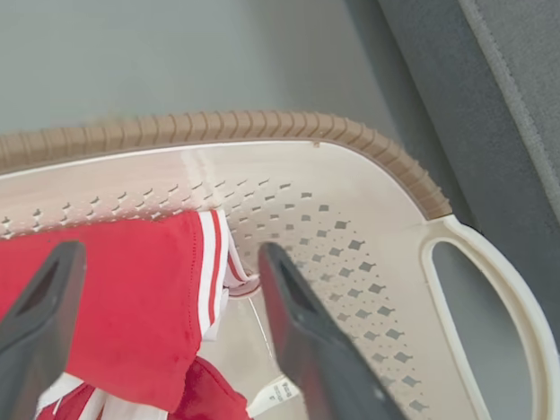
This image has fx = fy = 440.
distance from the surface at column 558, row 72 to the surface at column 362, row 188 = 17.7 cm
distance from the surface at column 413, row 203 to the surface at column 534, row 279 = 18.9 cm
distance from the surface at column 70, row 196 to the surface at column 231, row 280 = 13.1 cm
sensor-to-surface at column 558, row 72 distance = 32.3 cm
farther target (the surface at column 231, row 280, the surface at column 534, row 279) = the surface at column 534, row 279
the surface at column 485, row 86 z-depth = 35.9 cm
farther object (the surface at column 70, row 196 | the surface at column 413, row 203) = the surface at column 413, row 203
